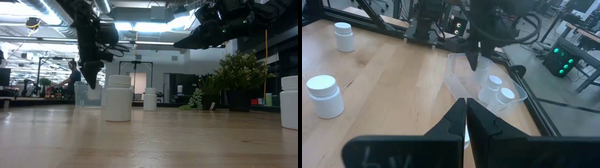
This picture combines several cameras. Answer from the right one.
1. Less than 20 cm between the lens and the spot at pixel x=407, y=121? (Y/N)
N.
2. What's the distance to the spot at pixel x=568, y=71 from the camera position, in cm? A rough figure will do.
From where the picture was taken, the spot at pixel x=568, y=71 is about 284 cm away.
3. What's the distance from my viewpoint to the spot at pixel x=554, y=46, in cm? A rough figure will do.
The estimated depth of the spot at pixel x=554, y=46 from the camera is 304 cm.
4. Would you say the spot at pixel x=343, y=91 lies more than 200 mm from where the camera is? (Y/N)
Y.
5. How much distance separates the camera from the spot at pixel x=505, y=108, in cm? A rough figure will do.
The range from the camera to the spot at pixel x=505, y=108 is 36 cm.
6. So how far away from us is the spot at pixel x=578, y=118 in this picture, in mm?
Looking through the camera, the spot at pixel x=578, y=118 is about 2012 mm away.
